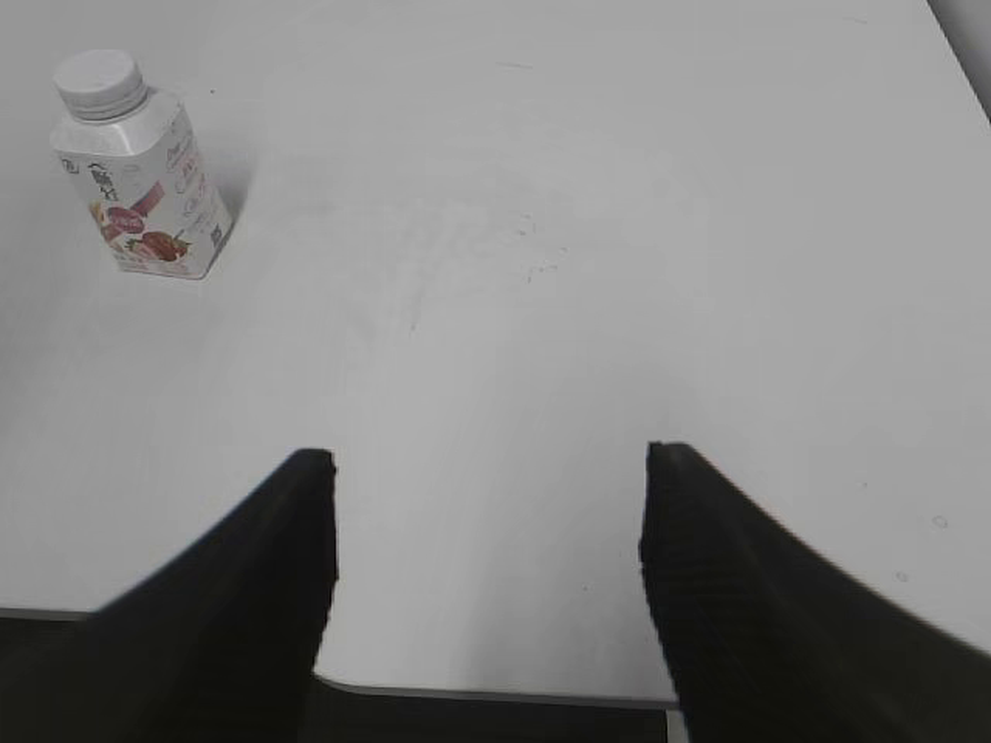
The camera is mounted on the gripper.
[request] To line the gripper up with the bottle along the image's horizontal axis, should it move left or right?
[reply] left
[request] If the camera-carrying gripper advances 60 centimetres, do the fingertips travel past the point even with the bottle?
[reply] yep
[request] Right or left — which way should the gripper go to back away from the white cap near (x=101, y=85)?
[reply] right
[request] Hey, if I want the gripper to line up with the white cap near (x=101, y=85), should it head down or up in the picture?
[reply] up
